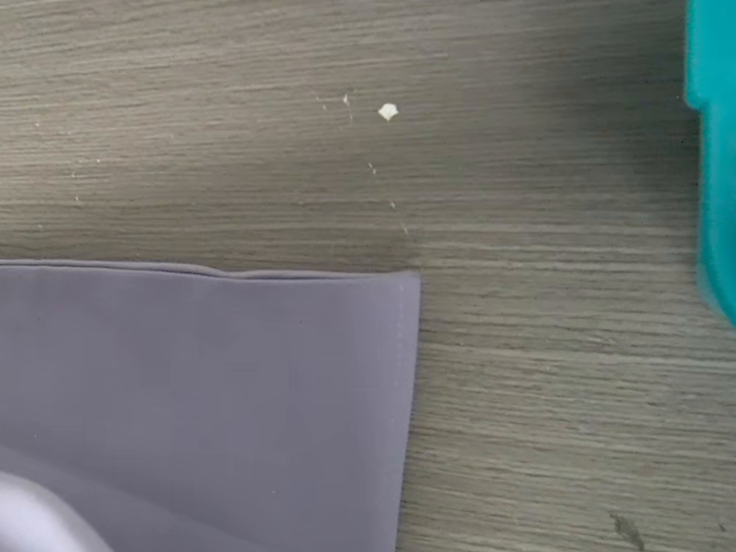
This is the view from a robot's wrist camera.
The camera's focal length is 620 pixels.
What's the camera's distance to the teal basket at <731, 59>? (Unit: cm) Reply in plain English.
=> The teal basket at <731, 59> appears at a camera distance of 18.4 centimeters.
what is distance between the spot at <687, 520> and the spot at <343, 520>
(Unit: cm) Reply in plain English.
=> The distance separating the spot at <687, 520> and the spot at <343, 520> is roughly 12.0 centimeters.
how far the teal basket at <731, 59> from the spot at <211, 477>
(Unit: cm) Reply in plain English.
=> The vector from the teal basket at <731, 59> to the spot at <211, 477> has a length of 21.6 centimeters.
